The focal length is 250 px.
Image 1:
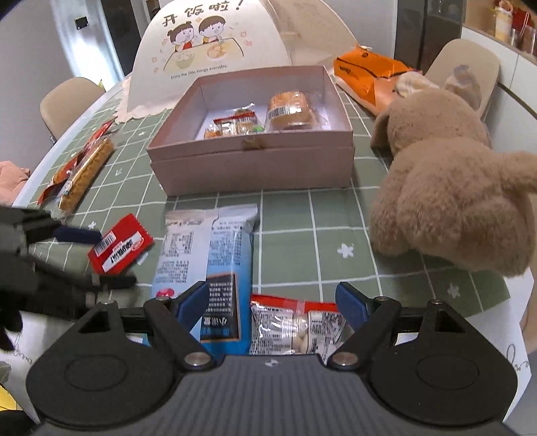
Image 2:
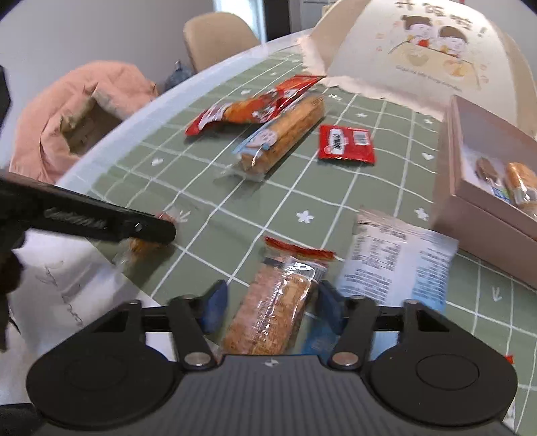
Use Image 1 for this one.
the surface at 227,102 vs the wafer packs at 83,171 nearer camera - The wafer packs at 83,171.
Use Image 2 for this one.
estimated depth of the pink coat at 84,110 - 44.3 cm.
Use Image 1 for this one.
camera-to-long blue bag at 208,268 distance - 19.0 cm.
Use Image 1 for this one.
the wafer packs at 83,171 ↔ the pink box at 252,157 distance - 27.6 cm.
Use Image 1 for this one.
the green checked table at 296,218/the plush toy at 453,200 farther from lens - The green checked table.
